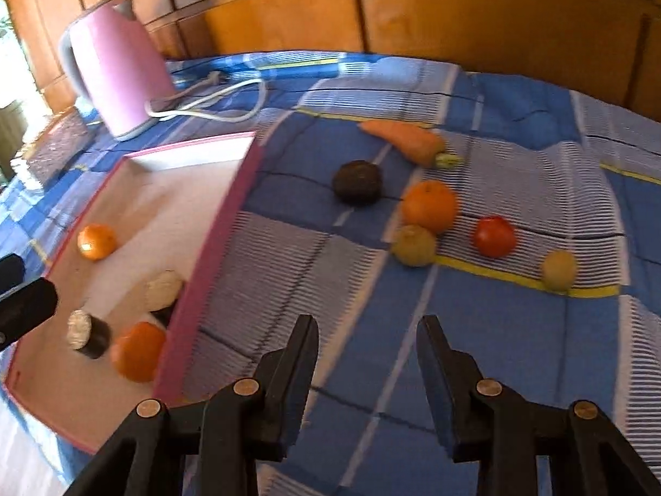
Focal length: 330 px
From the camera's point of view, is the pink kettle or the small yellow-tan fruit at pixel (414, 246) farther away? the pink kettle
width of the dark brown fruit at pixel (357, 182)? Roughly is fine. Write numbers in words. thirty-eight millimetres
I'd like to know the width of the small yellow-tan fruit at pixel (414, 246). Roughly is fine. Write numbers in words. twenty-eight millimetres
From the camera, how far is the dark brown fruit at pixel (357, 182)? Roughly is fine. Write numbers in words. two hundred fifty-one millimetres
